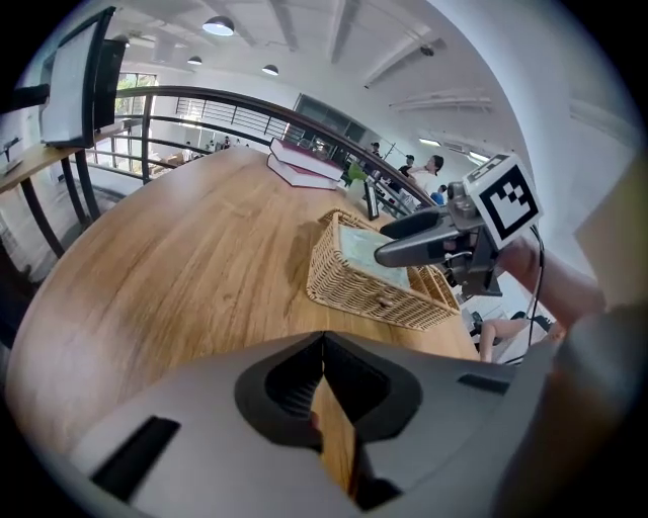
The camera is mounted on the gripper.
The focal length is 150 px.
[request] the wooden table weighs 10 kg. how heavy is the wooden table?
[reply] 10 kg
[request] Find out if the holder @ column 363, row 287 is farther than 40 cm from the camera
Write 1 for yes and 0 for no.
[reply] 0
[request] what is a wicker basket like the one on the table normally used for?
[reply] it's normally used for holding and storing small items.
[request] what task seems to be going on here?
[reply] handling the basket or its contents with grippers
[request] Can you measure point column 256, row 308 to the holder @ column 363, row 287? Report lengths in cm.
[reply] 13.5 cm
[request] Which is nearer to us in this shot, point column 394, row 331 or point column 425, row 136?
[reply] point column 394, row 331
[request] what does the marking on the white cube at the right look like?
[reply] it's a blocky black and white square pattern, like a printed tracking marker.
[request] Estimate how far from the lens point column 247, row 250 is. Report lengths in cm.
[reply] 22.0 cm
